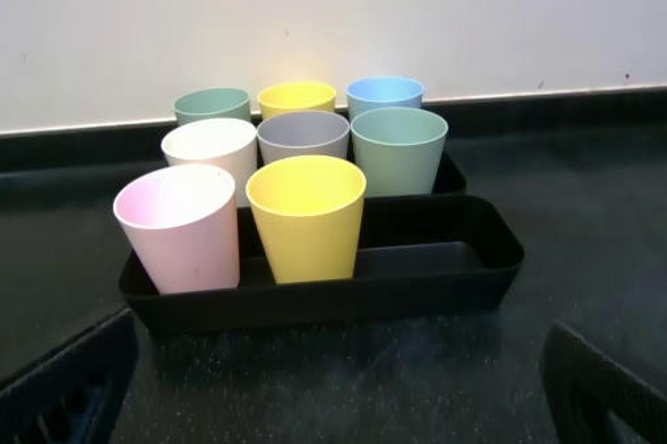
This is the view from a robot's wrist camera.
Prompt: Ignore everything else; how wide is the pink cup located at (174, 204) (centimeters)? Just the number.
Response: 6.4

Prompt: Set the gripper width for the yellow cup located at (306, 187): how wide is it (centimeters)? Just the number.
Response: 6.2

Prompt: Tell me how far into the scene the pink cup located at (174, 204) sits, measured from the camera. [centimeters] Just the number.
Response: 28.6

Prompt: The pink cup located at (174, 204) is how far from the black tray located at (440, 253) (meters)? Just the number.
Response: 0.199

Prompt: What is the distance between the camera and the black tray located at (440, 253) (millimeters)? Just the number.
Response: 328

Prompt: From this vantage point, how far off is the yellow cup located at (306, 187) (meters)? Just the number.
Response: 0.300

